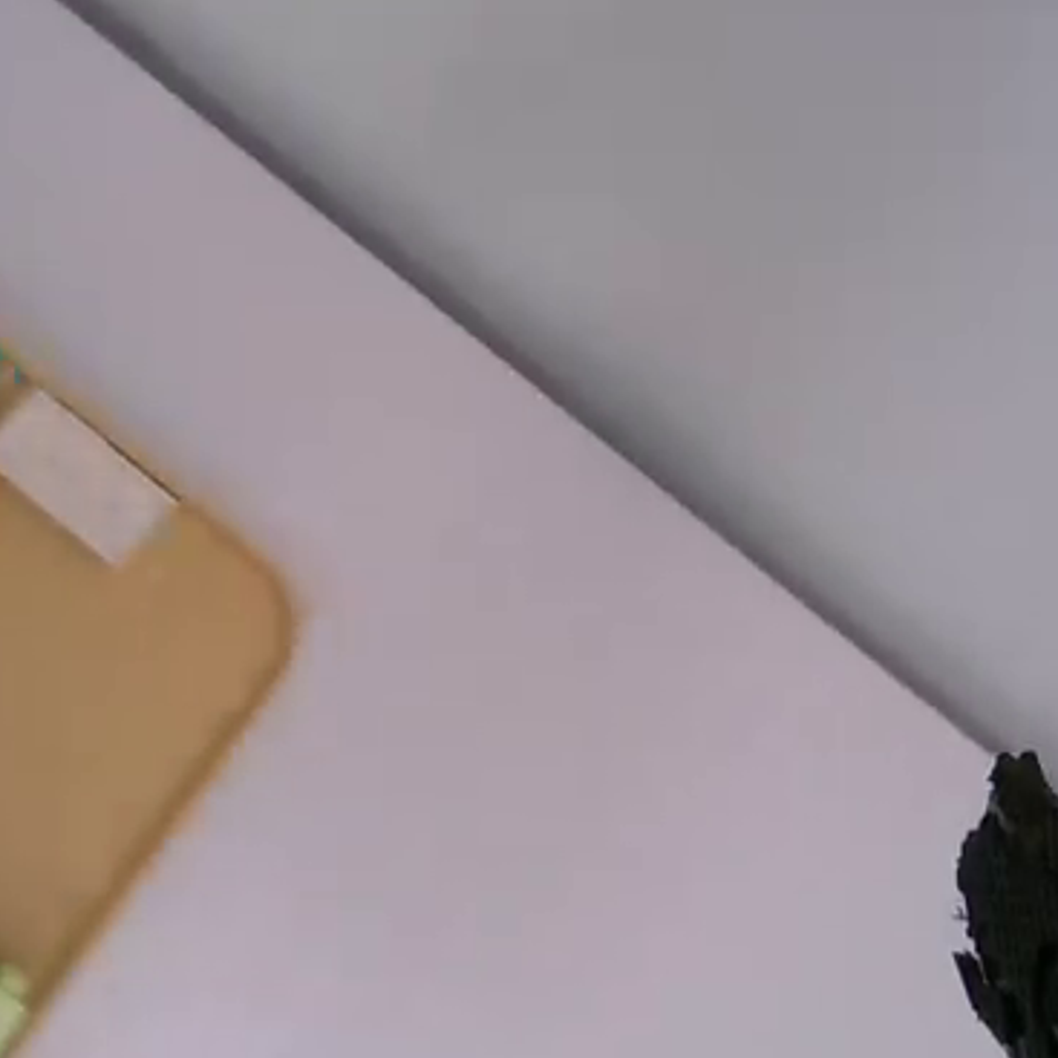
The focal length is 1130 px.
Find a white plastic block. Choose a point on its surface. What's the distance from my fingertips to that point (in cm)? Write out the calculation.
Where the fingertips would meet: pixel (414, 848), depth ≈ 9.5 cm
White plastic block: pixel (41, 445), depth ≈ 39.4 cm
Ahead = object depth - fingertip depth = 39.4 - 9.5 = 29.9 cm
Right of the fingertips ≈ -12.9 cm
Down from the fingertips ≈ -3.3 cm
Distance = sqrt(ahead^2 + right^2 + down^2) = sqrt(29.9^2 + (-12.9)^2 + (-3.3)^2) = 32.7 cm
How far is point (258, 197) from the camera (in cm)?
46.7
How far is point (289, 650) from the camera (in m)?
0.41
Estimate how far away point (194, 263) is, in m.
0.45
